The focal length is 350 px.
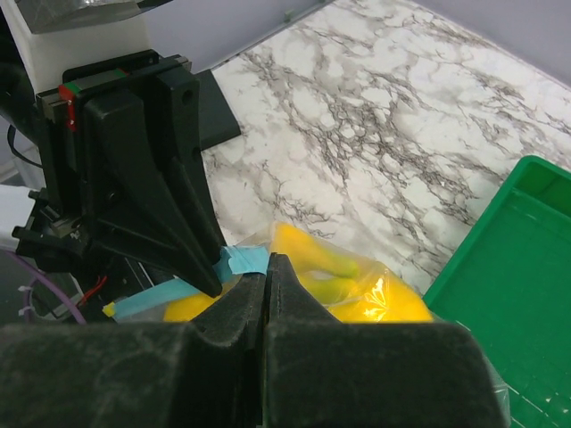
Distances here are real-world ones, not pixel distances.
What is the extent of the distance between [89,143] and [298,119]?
49.3cm

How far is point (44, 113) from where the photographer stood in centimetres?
14.5

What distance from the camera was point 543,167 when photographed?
18.13 inches

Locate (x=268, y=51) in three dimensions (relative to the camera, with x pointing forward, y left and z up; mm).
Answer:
(701, 39, 333)

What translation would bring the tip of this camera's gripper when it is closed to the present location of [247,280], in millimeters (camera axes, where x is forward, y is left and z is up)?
(-39, 7, -1)

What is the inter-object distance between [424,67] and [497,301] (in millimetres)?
437

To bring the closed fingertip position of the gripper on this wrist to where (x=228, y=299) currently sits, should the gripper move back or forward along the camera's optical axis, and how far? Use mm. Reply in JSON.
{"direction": "back", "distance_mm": 55}

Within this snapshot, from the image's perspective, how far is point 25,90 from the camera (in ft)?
0.554

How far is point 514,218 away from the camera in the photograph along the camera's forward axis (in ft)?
1.609

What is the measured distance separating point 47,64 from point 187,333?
0.497 feet

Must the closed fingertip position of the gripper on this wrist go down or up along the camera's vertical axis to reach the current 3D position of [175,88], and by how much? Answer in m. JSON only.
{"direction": "up", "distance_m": 0.080}

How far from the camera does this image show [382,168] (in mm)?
550

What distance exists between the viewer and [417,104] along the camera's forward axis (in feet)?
1.983

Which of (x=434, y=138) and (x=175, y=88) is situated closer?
(x=175, y=88)

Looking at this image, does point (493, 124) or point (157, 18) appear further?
point (157, 18)

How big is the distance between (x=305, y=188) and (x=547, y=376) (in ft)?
1.263

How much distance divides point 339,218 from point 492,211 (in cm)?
19.9

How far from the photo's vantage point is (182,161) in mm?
186

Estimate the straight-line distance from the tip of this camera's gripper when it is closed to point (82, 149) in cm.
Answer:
10.0

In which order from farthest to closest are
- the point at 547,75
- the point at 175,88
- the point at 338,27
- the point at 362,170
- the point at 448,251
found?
the point at 338,27 → the point at 547,75 → the point at 362,170 → the point at 448,251 → the point at 175,88

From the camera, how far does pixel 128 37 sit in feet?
0.517

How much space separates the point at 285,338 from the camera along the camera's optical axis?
1.26 inches

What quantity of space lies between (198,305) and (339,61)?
598 millimetres

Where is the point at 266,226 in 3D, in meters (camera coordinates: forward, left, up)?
(0.521, 0.033, -0.014)

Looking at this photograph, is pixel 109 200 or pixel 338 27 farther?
pixel 338 27

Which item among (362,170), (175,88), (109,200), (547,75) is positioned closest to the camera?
(175,88)

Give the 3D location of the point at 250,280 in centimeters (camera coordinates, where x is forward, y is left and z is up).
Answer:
(11.0, 1.2, -2.0)
